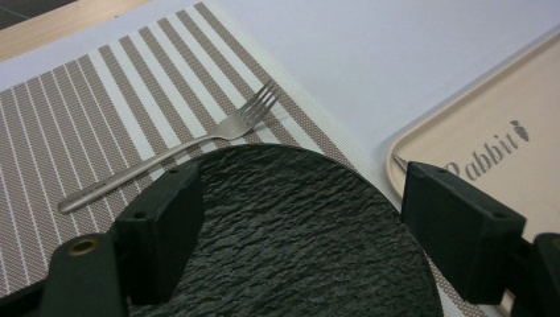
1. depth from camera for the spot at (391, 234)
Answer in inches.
7
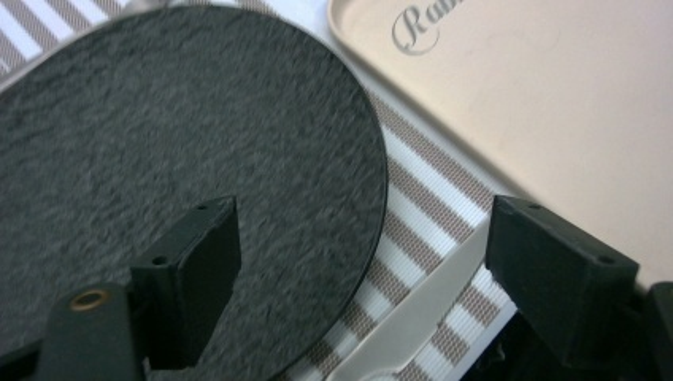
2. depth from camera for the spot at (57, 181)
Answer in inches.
7
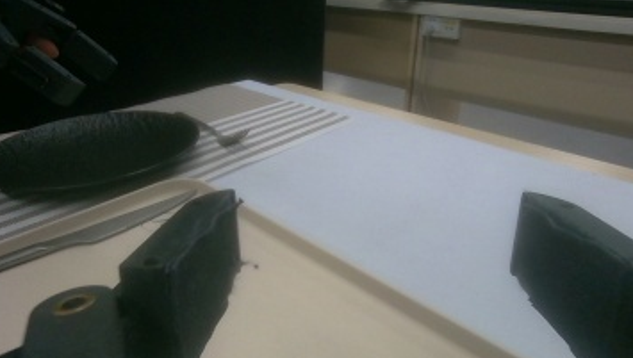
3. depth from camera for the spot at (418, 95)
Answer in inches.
52
